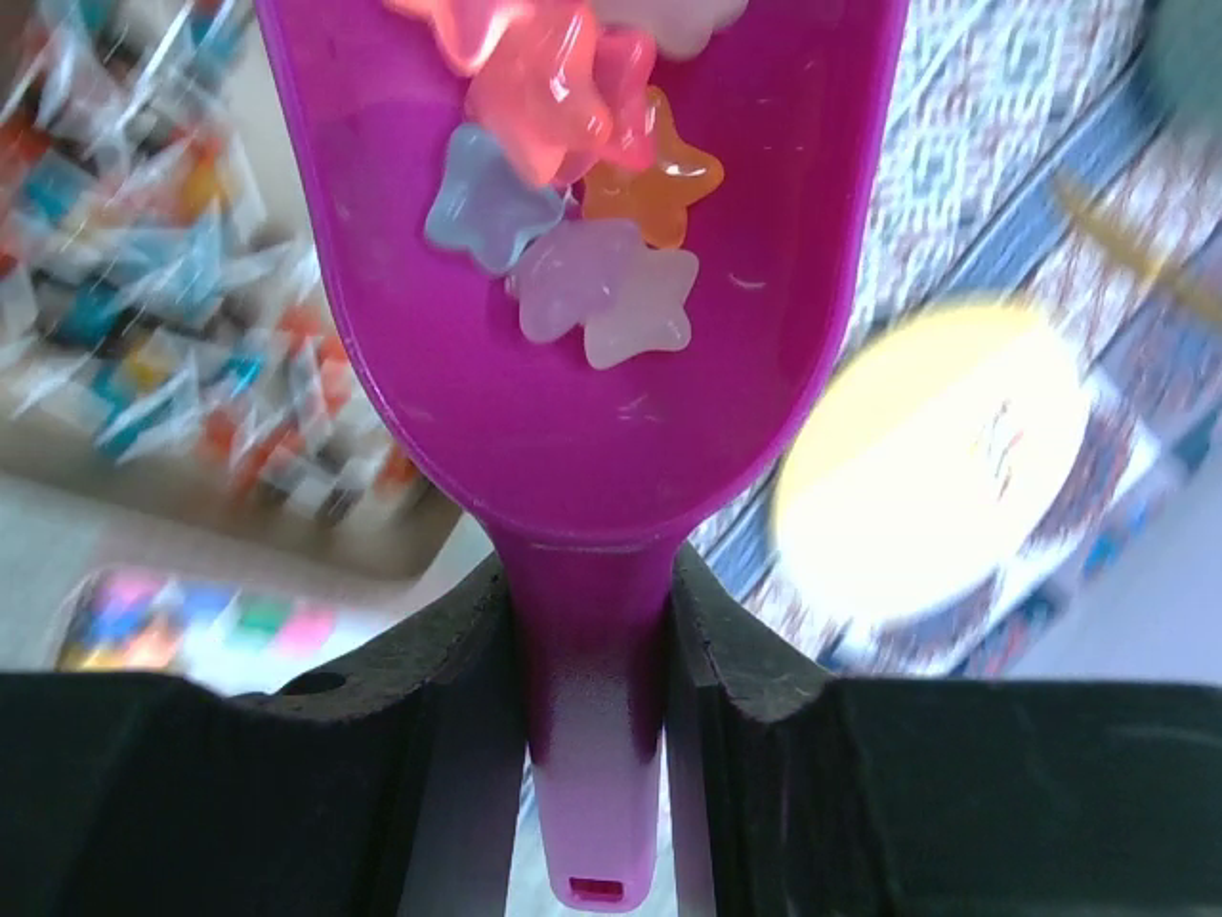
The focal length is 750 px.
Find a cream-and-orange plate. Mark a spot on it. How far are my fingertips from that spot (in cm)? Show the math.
Where the fingertips would meet: pixel (599, 549), depth ≈ 14.9 cm
Cream-and-orange plate: pixel (936, 453), depth ≈ 43.0 cm
Ahead = object depth - fingertip depth = 43.0 - 14.9 = 28.1 cm
Right of the fingertips ≈ 18.4 cm
Down from the fingertips ≈ -2.0 cm
Total distance = sqrt(ahead^2 + right^2 + down^2) = sqrt(28.1^2 + 18.4^2 + (-2.0)^2) = 33.6 cm
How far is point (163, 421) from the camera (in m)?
0.282
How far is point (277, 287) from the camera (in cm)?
27.9
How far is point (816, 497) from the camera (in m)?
0.414
